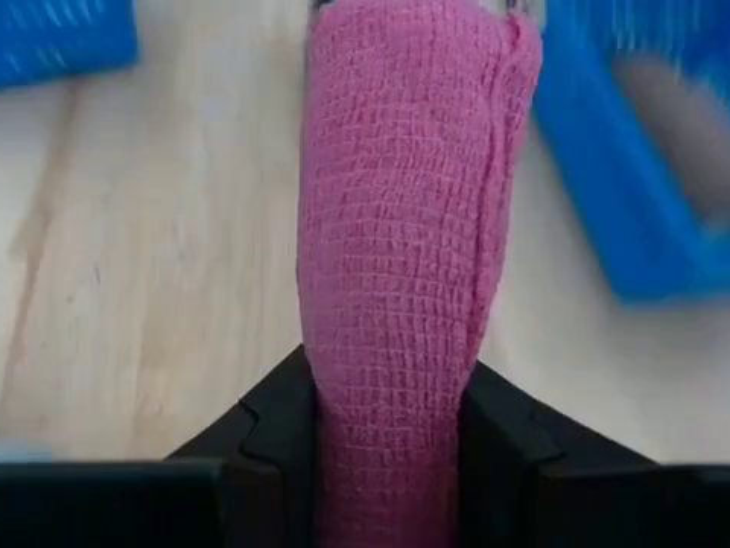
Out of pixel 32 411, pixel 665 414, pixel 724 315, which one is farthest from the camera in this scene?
pixel 724 315

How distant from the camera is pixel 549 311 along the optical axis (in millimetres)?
212

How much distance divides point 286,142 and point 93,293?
0.115 m

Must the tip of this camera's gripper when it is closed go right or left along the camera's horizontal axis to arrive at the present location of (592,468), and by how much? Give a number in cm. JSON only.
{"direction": "right", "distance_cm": 2.4}

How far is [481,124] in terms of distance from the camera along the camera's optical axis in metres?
0.082

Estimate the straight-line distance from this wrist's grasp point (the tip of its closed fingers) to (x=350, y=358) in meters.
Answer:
0.033

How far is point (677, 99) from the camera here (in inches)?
8.79

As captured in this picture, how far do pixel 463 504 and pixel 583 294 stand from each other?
161 mm

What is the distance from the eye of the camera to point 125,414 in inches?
6.73

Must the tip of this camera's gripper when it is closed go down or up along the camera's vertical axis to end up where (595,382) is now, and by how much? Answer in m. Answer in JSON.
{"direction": "down", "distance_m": 0.024}

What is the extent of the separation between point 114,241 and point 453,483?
18.2 centimetres

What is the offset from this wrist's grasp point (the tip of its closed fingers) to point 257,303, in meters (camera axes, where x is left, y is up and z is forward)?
(0.045, 0.007, 0.089)

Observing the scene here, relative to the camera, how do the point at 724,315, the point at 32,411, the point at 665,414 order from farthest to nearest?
the point at 724,315
the point at 665,414
the point at 32,411

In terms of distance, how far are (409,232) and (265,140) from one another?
18.3 cm

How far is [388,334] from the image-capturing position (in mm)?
77

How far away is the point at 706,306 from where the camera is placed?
0.725 feet

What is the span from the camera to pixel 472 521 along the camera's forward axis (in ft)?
0.252

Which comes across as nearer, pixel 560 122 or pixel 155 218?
pixel 155 218

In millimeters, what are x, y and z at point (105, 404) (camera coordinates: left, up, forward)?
(95, -48, 172)

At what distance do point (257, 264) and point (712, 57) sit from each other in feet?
0.833

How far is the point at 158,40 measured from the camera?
271mm

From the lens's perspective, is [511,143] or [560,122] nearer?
[511,143]

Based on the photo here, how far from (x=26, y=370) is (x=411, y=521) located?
167 millimetres

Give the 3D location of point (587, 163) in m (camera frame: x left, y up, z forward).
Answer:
(-0.095, 0.048, 0.220)

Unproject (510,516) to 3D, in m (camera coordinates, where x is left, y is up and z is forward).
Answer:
(-0.019, -0.031, 0.065)

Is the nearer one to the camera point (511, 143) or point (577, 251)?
point (511, 143)

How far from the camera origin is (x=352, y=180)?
0.080m
